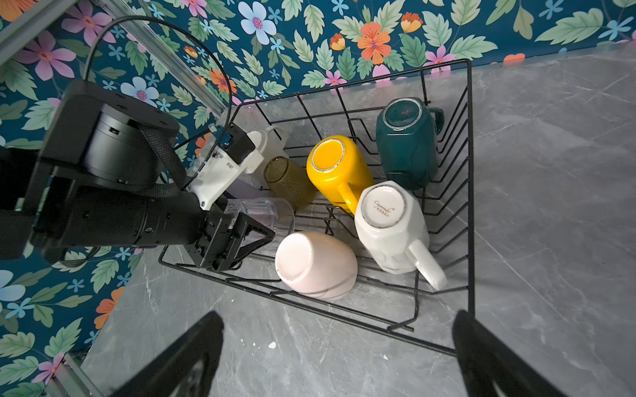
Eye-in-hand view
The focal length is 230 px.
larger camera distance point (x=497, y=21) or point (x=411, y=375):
point (x=497, y=21)
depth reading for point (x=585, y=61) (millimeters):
330
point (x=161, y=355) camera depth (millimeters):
80
